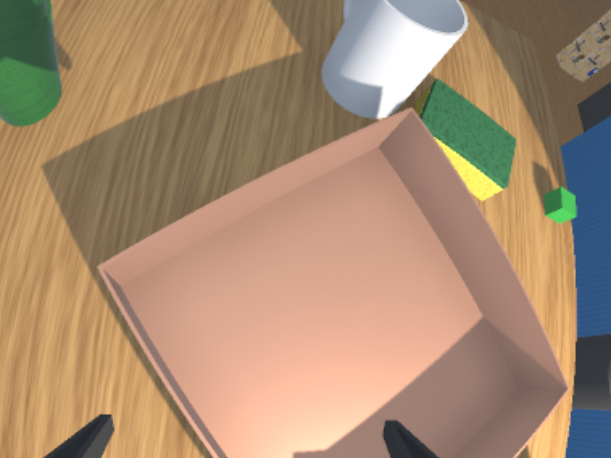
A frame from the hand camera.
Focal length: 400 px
[request] Camera distance of the bin near (344, 342)?
A. 177 millimetres
B. 265 millimetres
[reply] B. 265 millimetres
[request] What's the z-distance of the mug near (389, 41) from the camera?
A. 251 millimetres
B. 53 millimetres
C. 149 millimetres
D. 89 millimetres
[reply] A. 251 millimetres
[request] distance from camera to the sponge near (468, 139)?
A. 313 millimetres
B. 77 millimetres
C. 155 millimetres
D. 632 millimetres
[reply] A. 313 millimetres
[request] Tell me how far into the scene the block near (560, 205) sits, measured from the camera.
A. 350 millimetres
B. 648 millimetres
[reply] A. 350 millimetres
